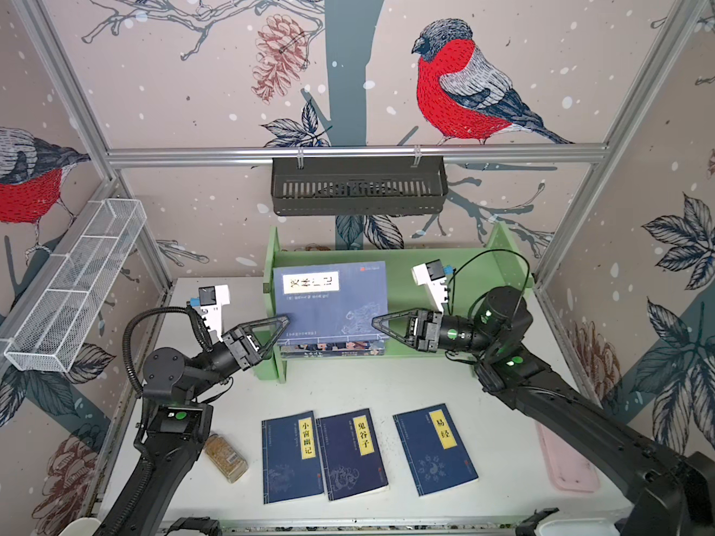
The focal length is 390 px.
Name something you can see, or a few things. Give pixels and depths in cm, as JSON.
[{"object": "black hanging basket", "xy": [296, 189], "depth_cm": 94.8}, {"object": "white wire mesh basket", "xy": [75, 291], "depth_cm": 78.2}]
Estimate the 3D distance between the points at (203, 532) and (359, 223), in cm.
83.4
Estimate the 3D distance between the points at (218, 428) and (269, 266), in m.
0.41
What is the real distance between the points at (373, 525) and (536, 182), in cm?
92.3
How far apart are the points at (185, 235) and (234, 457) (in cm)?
65.0
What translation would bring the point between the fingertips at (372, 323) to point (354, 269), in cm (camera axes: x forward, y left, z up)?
-0.6, 3.0, 8.8
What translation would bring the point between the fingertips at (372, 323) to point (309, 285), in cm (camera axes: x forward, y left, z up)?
0.2, 10.5, 6.3
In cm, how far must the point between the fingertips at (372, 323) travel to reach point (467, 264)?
17.7
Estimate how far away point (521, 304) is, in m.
0.56
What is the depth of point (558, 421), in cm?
51.7
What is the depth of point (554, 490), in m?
0.82
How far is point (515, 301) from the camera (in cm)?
56.5
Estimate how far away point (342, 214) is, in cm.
110.8
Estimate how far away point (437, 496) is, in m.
0.82
